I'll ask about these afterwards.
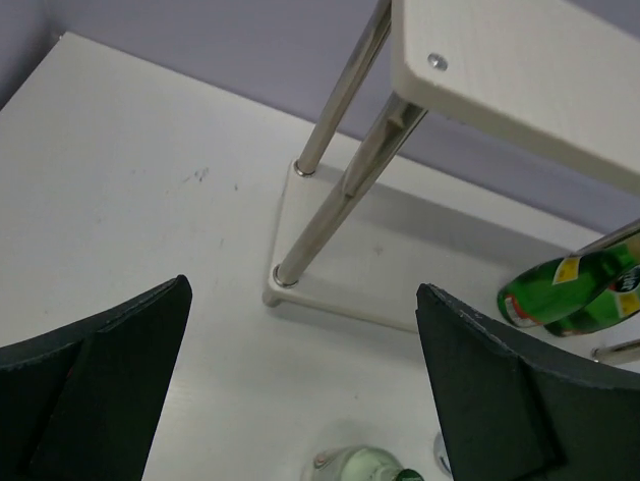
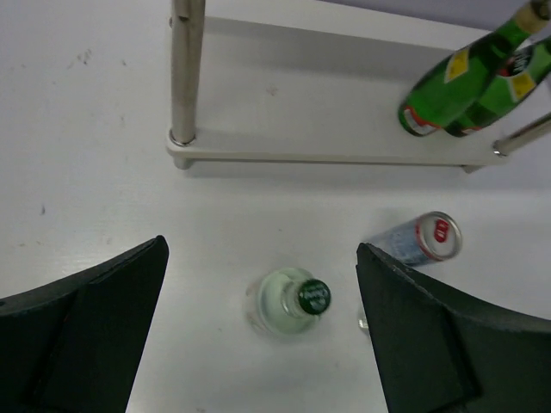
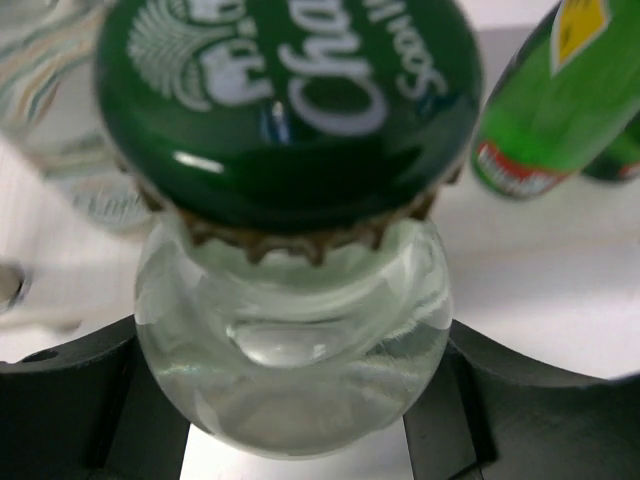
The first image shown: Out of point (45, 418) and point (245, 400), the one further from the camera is point (245, 400).
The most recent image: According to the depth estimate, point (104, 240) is 22.7 cm from the camera.
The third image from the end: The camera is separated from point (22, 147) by 46.6 cm.
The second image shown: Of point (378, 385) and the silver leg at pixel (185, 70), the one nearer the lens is the silver leg at pixel (185, 70).
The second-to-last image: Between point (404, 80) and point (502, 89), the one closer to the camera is point (502, 89).
